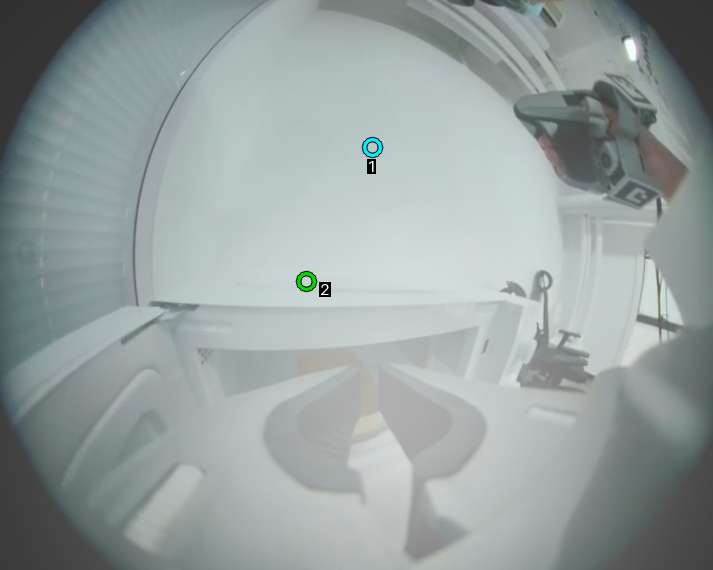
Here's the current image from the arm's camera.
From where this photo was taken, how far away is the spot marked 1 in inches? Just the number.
20.4
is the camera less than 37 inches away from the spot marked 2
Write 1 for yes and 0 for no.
1
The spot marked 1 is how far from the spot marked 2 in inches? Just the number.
21.2
